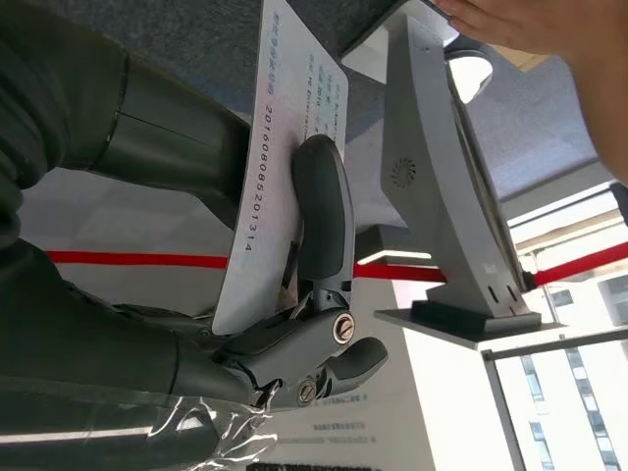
sensor-to-spot at pixel (372,83) distance (m): 1.70
spatial distance the spot at pixel (611,382) to the spot at pixel (372,83) (m): 2.92
the spot at pixel (405,97) camera distance (m): 1.30
depth of the spot at pixel (363,324) (m): 3.30
the spot at pixel (611,382) range from camera (m): 3.07
line length the spot at pixel (488,385) to the spot at pixel (405,97) (m): 2.99
the spot at pixel (368,63)-the spot at pixel (391,257) closer to camera: spot at pixel (368,63)
